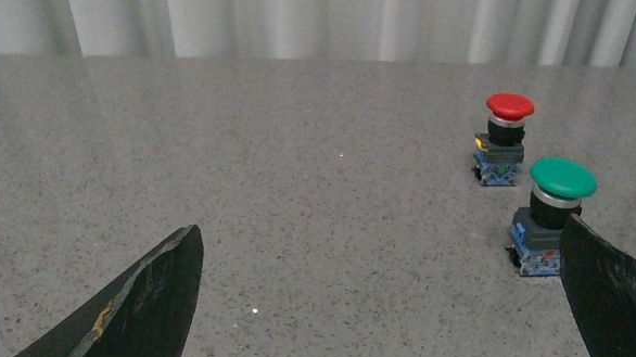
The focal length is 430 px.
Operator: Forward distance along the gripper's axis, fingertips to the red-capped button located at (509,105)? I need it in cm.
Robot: 24.5 centimetres along the approach axis.
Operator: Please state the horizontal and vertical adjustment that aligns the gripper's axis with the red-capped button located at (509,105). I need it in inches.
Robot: It's 5.3 inches right and 3.3 inches down in the gripper's frame.
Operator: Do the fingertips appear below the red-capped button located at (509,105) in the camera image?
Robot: Yes.
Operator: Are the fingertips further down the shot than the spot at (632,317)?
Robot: No.
